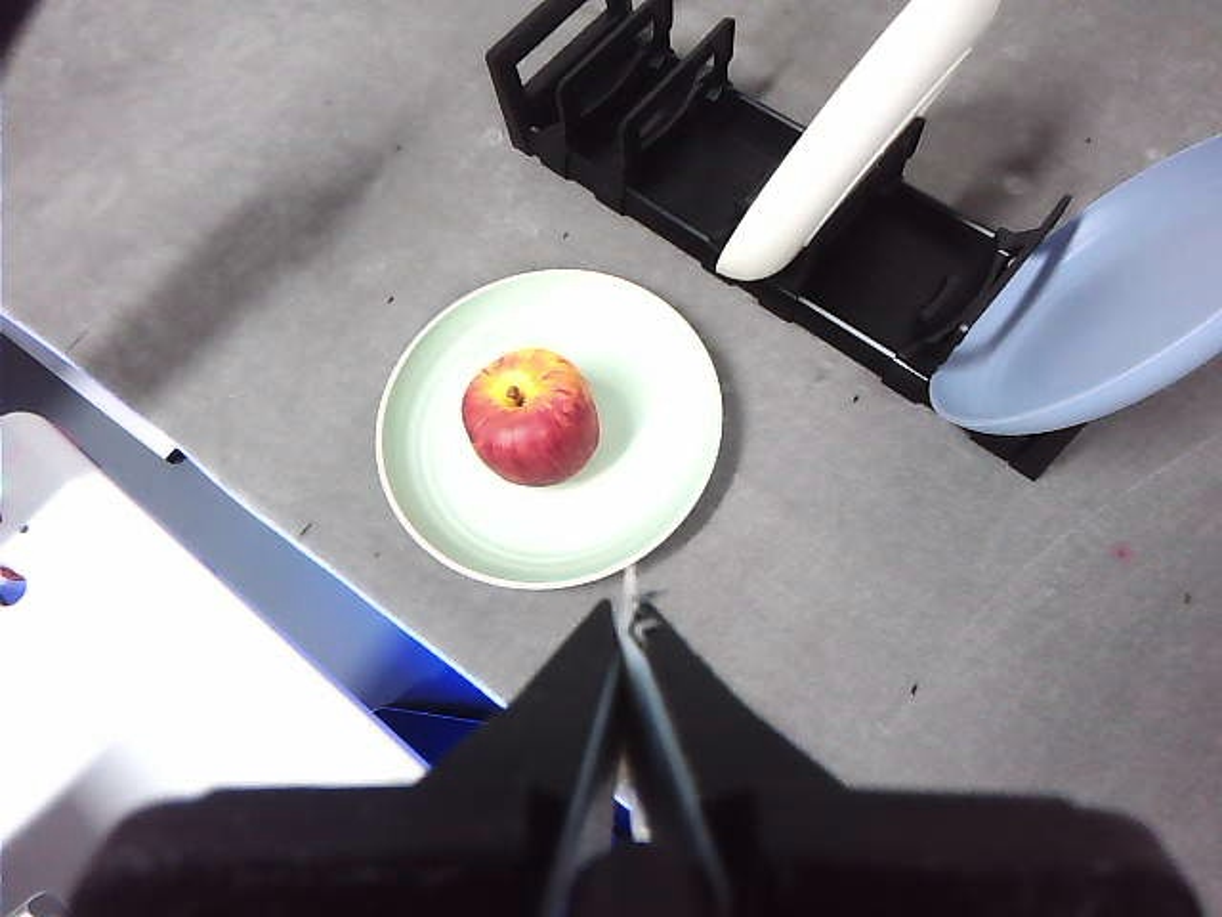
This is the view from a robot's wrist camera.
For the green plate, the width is twenty centimetres.
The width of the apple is seven centimetres.
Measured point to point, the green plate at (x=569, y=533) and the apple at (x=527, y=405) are eight centimetres apart.
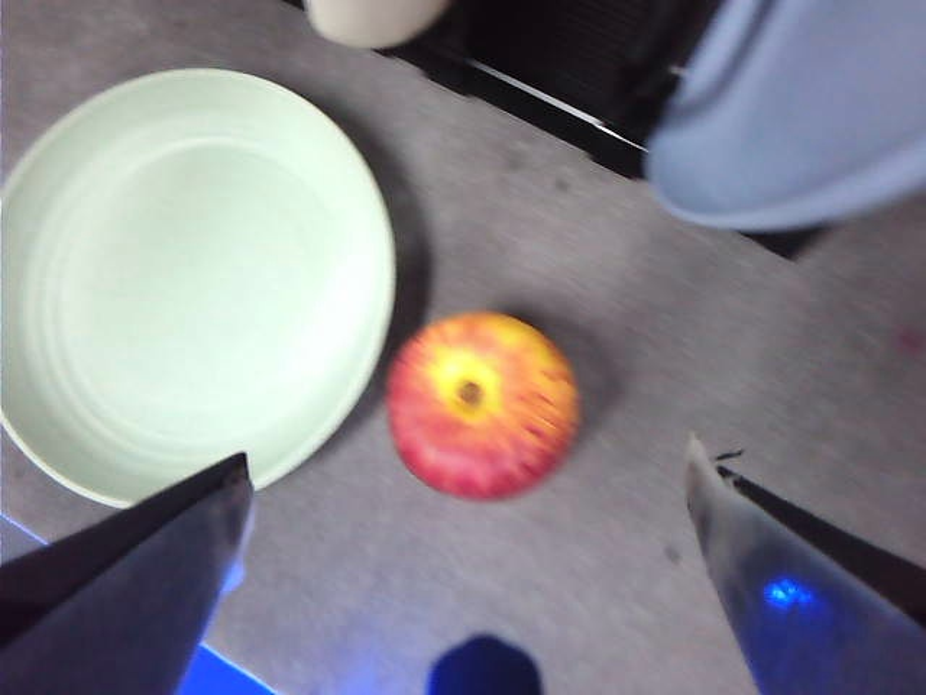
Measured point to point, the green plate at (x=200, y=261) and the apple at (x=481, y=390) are seventeen centimetres apart.
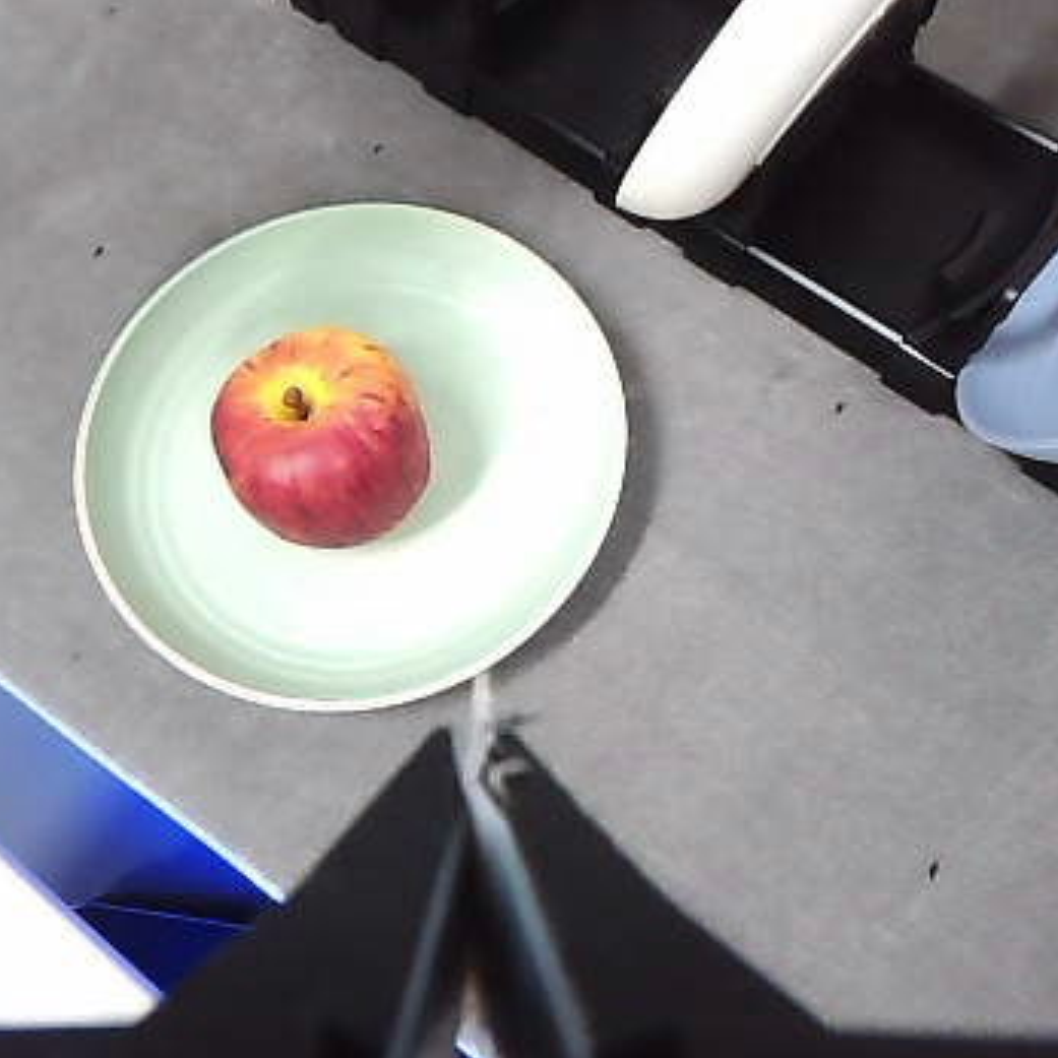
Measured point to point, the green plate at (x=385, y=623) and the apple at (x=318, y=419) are eight centimetres apart.
